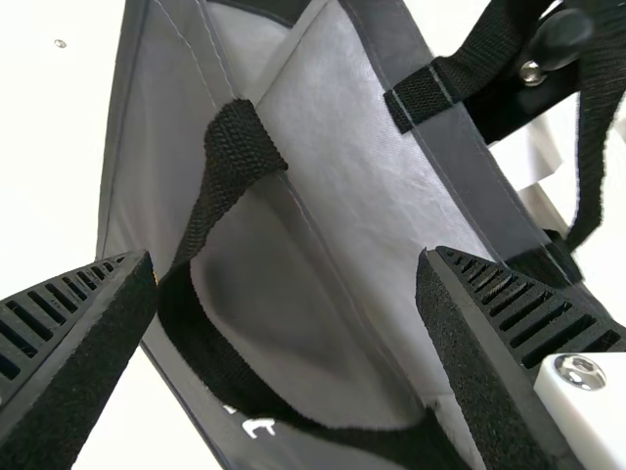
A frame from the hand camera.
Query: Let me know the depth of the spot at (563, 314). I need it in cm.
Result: It's roughly 7.9 cm from the lens.
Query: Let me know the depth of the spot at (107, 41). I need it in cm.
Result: It's roughly 56.7 cm from the lens.
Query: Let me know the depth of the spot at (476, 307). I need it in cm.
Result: It's roughly 8.5 cm from the lens.
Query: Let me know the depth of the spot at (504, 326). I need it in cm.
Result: It's roughly 8.1 cm from the lens.
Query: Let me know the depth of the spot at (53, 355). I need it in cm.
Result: It's roughly 7.1 cm from the lens.
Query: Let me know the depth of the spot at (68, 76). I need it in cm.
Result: It's roughly 51.7 cm from the lens.
